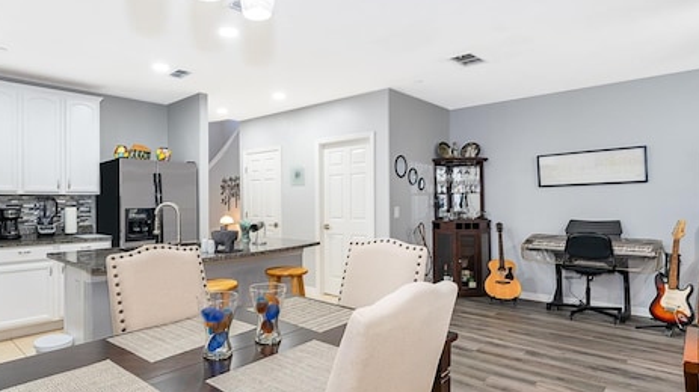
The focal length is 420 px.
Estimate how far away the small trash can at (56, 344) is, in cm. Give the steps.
Edge pixels: (33, 345), (73, 338)
Real span ≈ 22.3 cm
Span in pixels = √((73 − 33)² + (345 − 338)²) = 41 px
Depth = focal length × real span / span in pixels = 420 × 22.3 / 41 = 228.4 cm
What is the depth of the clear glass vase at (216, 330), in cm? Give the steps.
Edge pixels: (221, 292), (214, 361)
Real span ≈ 23.2 cm
Span in pixels = √((221 − 214)² + (361 − 292)²) = 69 px
Depth = focal length × real span / span in pixels = 420 × 23.2 / 69 = 141.2 cm
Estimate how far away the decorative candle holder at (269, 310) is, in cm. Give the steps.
Edge pixels: (267, 282), (274, 345)
Real span ≈ 23.3 cm
Span in pixels = √((274 − 267)² + (345 − 282)²) = 63 px
Depth = focal length × real span / span in pixels = 420 × 23.3 / 63 = 155.3 cm
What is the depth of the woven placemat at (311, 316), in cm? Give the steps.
Edge pixels: (281, 307), (348, 320)
Real span ≈ 31.0 cm
Span in pixels = √((348 − 281)² + (320 − 307)²) = 68 px
Depth = focal length × real span / span in pixels = 420 × 31.0 / 68 = 191.5 cm
